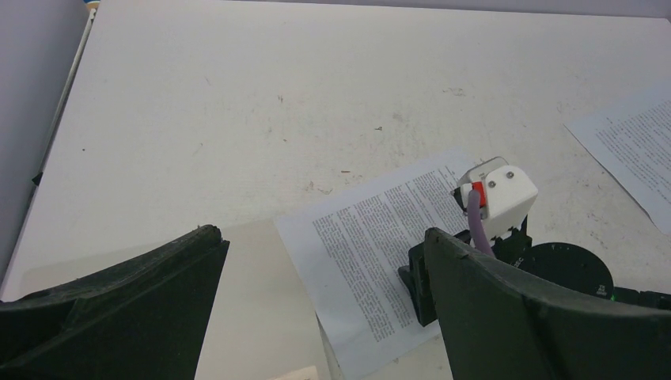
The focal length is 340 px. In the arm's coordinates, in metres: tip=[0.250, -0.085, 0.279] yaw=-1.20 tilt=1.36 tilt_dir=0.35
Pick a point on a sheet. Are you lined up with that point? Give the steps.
Sheet: at (262, 343)
Spot straight below the gripper: (305, 316)
Error right in the picture ≈ -0.046 m
Error up in the picture ≈ -0.029 m
Picture right, in the arm's axes = (cos(yaw), sin(yaw)) = (cos(-1.20), sin(-1.20)) = (0.362, -0.932)
Picture up, in the arm's axes = (-sin(yaw), cos(yaw)) = (0.932, 0.362)
Move = error right · picture right + error up · picture up = -0.046 · (0.362, -0.932) + (-0.029) · (0.932, 0.362) = (-0.044, 0.032) m
Goal = tip + move = (0.250, -0.085) + (-0.044, 0.032) = (0.206, -0.053) m
Distance to move = √((-0.044)² + 0.032²) = 0.054 m
Lined up (within 0.02 m)? 0.054 ≥ 0.02, so no
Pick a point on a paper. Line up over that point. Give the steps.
Paper: at (350, 237)
Spot straight below the gripper: (305, 316)
Error right in the picture ≈ 0.052 m
Error up in the picture ≈ 0.098 m
Picture right, in the arm's axes = (cos(yaw), sin(yaw)) = (cos(-1.20), sin(-1.20)) = (0.362, -0.932)
Picture up, in the arm's axes = (-sin(yaw), cos(yaw)) = (0.932, 0.362)
Move = error right · picture right + error up · picture up = 0.052 · (0.362, -0.932) + 0.098 · (0.932, 0.362) = (0.110, -0.013) m
Goal = tip + move = (0.250, -0.085) + (0.110, -0.013) = (0.360, -0.098) m
Distance to move = √(0.110² + (-0.013)²) = 0.111 m
Lined up before the move (within 0.02 m)? 0.111 ≥ 0.02, so no
